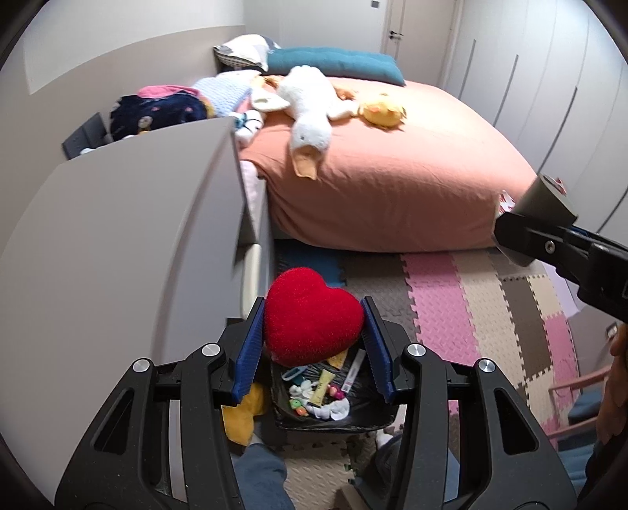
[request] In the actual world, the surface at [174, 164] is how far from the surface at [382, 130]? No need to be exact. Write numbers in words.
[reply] ninety-two centimetres
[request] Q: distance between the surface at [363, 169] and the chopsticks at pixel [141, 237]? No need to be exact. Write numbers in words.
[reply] not in view
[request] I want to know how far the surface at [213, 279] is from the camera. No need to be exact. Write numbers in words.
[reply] twenty-seven centimetres
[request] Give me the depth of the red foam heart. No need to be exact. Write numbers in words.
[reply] ten centimetres
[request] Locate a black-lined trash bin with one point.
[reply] [334, 416]
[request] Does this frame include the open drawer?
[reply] no
